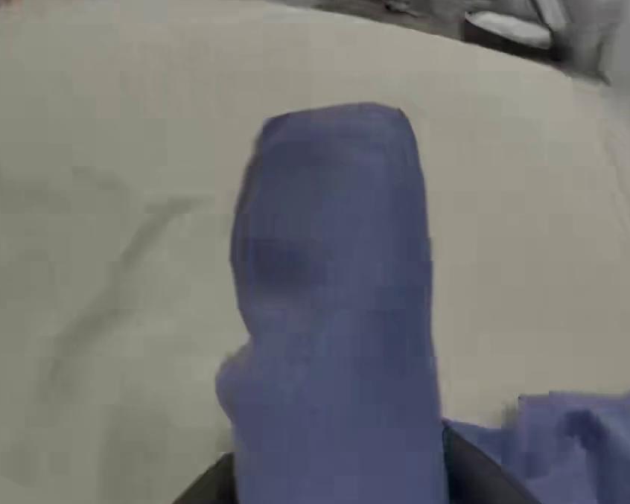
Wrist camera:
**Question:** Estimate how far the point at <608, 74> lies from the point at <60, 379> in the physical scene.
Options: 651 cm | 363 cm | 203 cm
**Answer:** 363 cm

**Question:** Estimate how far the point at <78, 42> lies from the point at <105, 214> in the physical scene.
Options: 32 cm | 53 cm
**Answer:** 53 cm

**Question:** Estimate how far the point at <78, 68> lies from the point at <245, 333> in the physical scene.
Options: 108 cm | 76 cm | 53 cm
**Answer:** 53 cm

